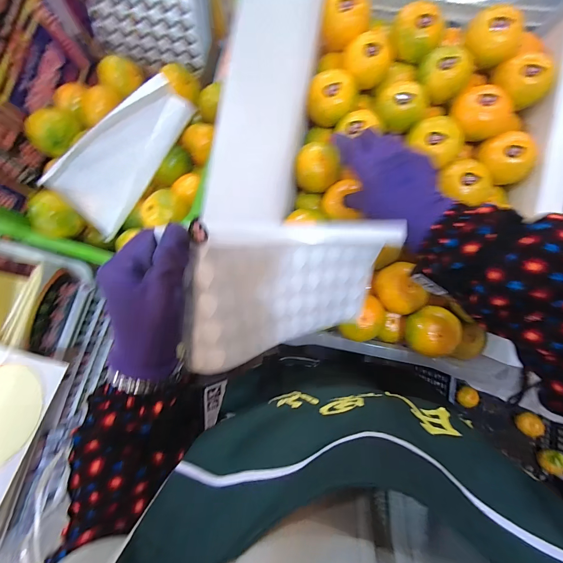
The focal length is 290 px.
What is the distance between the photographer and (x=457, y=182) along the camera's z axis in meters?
0.384

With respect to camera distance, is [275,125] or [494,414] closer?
[275,125]

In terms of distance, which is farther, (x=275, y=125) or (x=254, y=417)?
(x=275, y=125)

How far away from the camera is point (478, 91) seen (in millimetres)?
383

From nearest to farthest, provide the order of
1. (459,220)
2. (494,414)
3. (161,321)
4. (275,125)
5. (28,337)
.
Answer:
1. (161,321)
2. (459,220)
3. (275,125)
4. (28,337)
5. (494,414)

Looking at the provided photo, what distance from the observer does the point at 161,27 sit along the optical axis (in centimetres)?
47.0

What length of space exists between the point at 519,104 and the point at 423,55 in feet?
0.481

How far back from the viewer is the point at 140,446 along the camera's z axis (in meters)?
0.253

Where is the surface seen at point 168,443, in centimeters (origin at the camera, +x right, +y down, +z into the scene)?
(-10.4, 15.0, 27.0)

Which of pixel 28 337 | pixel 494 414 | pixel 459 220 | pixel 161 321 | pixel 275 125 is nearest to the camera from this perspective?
pixel 161 321

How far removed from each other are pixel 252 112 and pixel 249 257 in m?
0.178

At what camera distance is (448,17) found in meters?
0.417

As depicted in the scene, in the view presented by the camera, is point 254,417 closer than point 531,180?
Yes

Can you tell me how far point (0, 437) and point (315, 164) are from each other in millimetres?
569

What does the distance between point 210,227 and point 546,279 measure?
29.9 centimetres

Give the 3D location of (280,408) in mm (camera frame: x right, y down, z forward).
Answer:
(-1, 118, 270)

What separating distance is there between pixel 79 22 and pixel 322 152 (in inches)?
18.23

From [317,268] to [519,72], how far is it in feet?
1.243

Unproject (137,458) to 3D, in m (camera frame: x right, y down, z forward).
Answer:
(-0.123, 0.151, 0.248)

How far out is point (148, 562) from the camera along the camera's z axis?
143 mm

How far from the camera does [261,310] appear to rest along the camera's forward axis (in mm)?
307

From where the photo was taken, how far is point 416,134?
15.36 inches

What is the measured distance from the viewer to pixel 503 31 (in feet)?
1.213
